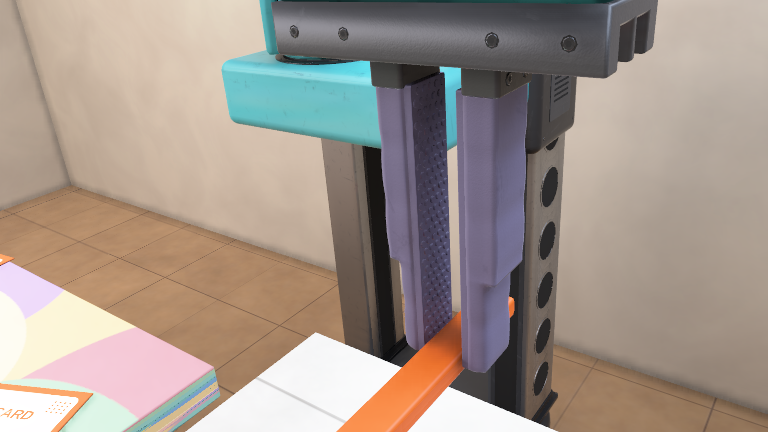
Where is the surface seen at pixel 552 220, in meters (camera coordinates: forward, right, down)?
(1.034, 0.278, 0.007)

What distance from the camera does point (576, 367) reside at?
1.721m

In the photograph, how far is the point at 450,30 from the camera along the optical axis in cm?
19.7

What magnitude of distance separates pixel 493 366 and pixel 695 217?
66.0 centimetres

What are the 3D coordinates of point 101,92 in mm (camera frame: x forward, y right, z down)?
(2782, -1254, -548)

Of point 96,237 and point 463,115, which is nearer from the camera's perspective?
point 463,115

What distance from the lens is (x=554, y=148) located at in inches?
38.56

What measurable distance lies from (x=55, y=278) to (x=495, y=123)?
254.9 centimetres

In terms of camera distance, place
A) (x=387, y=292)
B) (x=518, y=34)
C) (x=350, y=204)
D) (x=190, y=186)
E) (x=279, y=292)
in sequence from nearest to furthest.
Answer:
(x=518, y=34) < (x=350, y=204) < (x=387, y=292) < (x=279, y=292) < (x=190, y=186)

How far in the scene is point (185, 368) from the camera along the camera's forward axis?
645 millimetres

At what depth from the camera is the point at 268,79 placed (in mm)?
799

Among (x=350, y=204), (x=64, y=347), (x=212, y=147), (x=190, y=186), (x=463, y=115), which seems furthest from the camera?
(x=190, y=186)

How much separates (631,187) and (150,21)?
184.2 centimetres

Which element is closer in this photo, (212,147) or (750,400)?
(750,400)

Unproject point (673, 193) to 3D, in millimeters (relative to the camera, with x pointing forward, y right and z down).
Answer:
(1450, 670, -52)

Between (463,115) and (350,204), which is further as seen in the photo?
(350,204)

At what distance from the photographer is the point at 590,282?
1.671 meters

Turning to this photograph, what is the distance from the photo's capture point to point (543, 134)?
0.879 meters

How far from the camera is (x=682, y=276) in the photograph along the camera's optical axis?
151.3 centimetres

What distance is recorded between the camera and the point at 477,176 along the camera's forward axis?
8.83 inches

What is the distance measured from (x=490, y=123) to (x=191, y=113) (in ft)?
7.853

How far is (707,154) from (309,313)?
1.256 meters

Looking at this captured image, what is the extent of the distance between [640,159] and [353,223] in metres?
0.721
